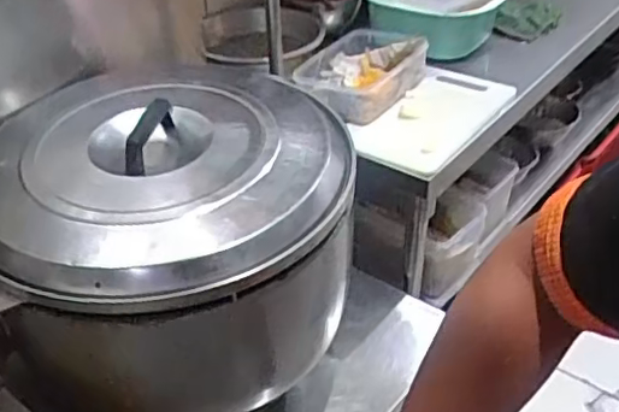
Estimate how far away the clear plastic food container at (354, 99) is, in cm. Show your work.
Edge pixels: (338, 114), (425, 38)
Physical size ~ 21.3 cm
Size in the image = sqrt((425 - 338)**2 + (114 - 38)**2) = 116 px
Focal length ~ 700 px
Distance from the camera = focal length * physical size / size in the image = 700 * 21.3 / 116 = 128.5 cm
